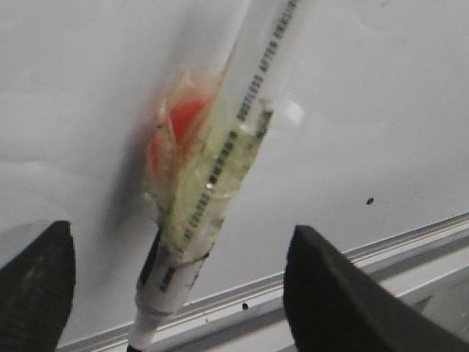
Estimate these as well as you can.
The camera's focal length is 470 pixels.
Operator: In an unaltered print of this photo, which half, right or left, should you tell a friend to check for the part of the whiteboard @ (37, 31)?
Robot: left
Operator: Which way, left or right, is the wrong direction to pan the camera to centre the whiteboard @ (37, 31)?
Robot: right
